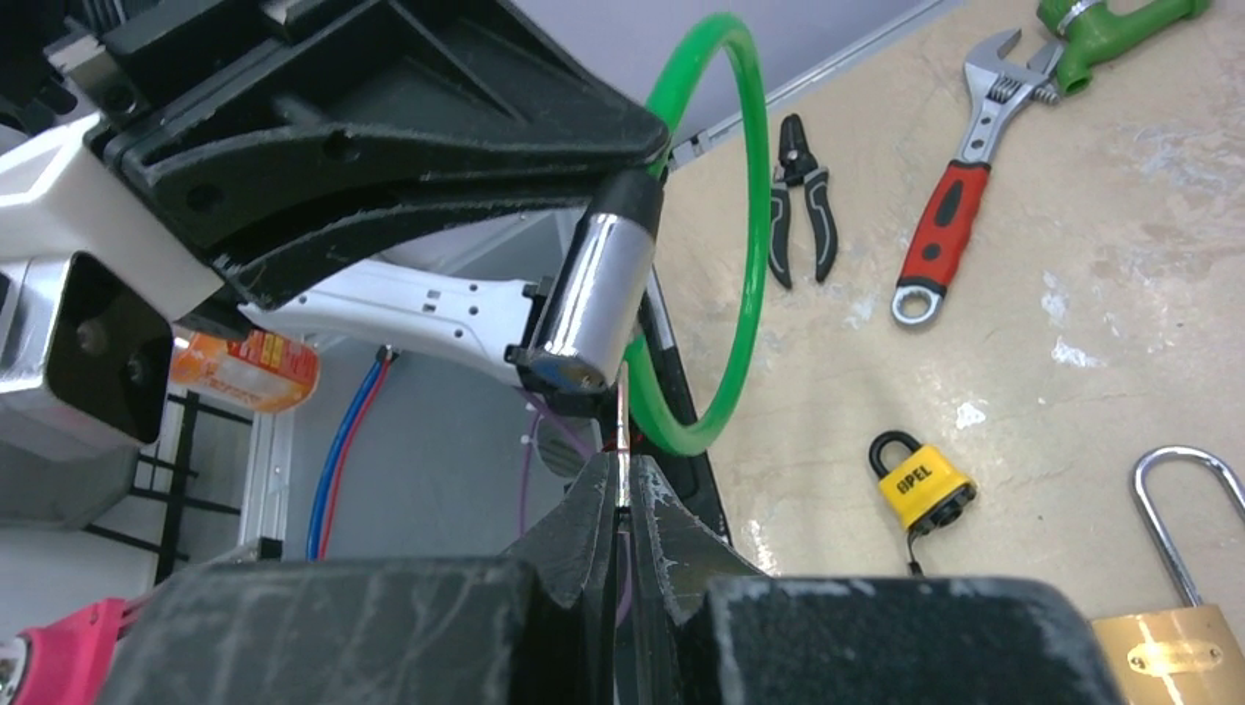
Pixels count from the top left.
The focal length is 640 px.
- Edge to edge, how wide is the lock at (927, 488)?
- Just about 1.6 in.
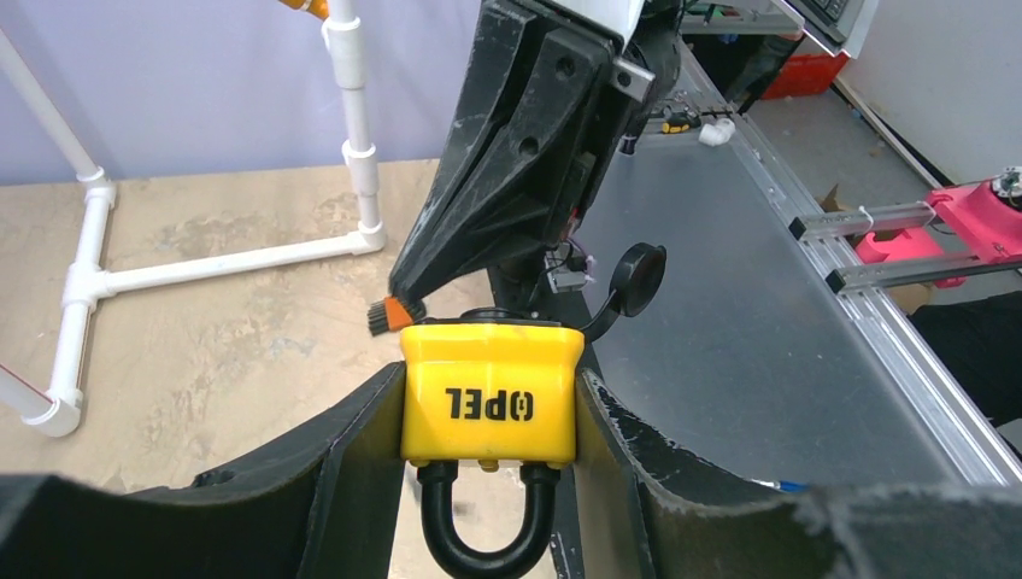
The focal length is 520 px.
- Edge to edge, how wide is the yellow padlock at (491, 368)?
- Just about 1.6 in.
